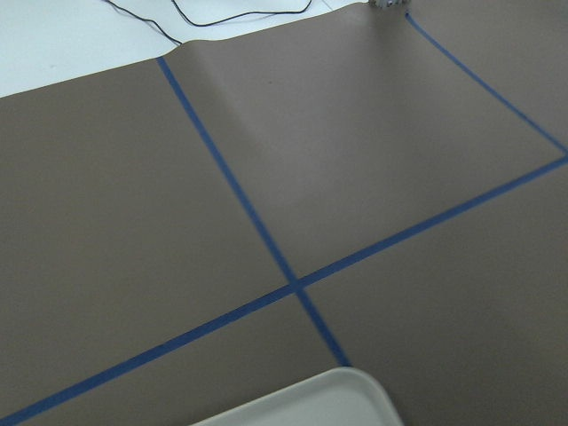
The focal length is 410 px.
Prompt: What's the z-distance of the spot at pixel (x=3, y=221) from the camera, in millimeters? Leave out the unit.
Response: 419

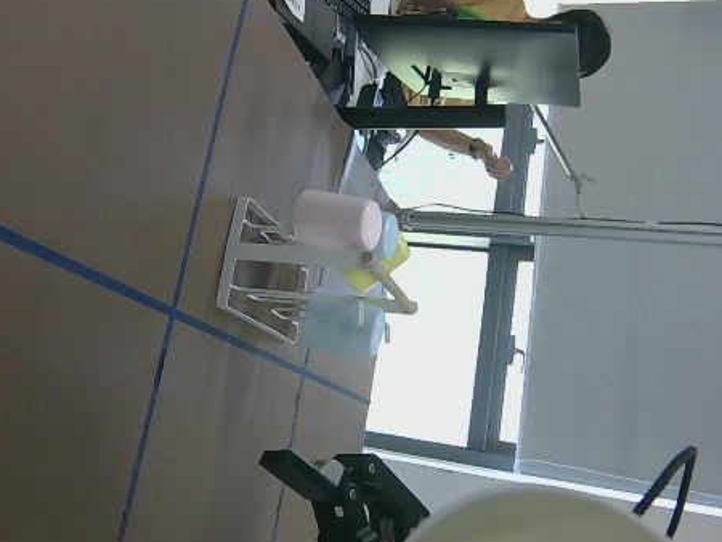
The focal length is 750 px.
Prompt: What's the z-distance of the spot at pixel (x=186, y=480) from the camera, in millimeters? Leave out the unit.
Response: 804

